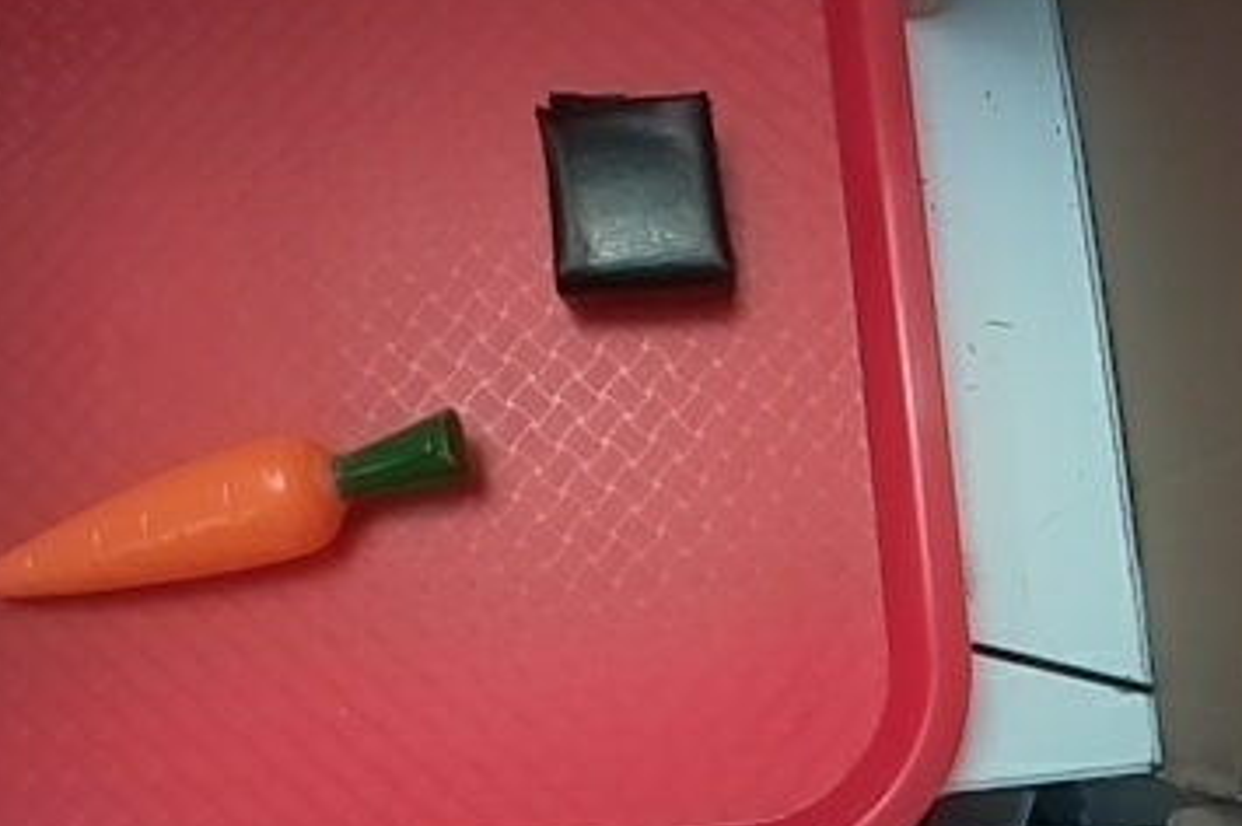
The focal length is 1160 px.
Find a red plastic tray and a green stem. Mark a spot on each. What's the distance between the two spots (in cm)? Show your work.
Red plastic tray: pixel (918, 400), depth ≈ 27.6 cm
Green stem: pixel (404, 456), depth ≈ 27.6 cm
Gap in the image plane ≈ 12.4 cm
Depth gap = 27.6 - 27.6 = 0.0 cm
Distance = √(gap in the image plane² + depth gap²) = √(12.4² + 0.0²) = 12.4 cm
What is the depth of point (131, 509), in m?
0.279
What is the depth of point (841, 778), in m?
0.281
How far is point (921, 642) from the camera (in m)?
0.273
